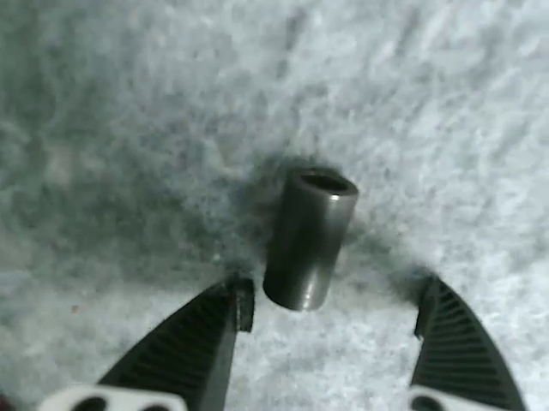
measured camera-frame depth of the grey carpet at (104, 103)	11 cm
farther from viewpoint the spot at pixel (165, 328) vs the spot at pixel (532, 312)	The spot at pixel (532, 312)
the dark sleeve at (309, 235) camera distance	10 cm
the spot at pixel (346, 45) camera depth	10 cm
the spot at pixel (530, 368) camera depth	14 cm
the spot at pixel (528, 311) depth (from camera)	13 cm
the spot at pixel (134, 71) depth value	10 cm
